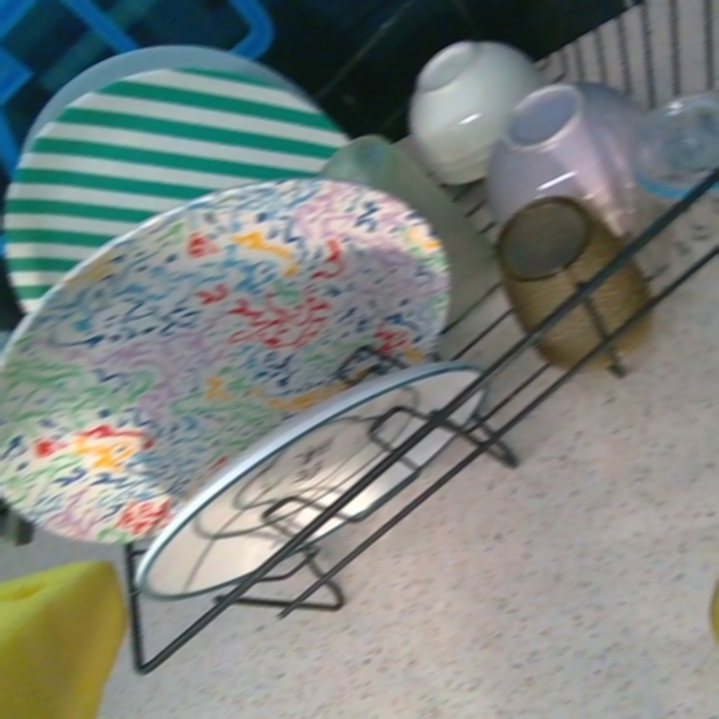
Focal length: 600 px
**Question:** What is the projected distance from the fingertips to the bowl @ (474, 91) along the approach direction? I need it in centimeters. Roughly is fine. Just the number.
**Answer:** 40

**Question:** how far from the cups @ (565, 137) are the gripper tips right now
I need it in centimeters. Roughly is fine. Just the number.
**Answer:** 30

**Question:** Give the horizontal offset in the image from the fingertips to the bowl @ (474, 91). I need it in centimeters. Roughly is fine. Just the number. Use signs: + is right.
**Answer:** 4

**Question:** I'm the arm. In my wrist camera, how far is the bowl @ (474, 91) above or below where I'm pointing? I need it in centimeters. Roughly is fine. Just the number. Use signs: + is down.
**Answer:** -6

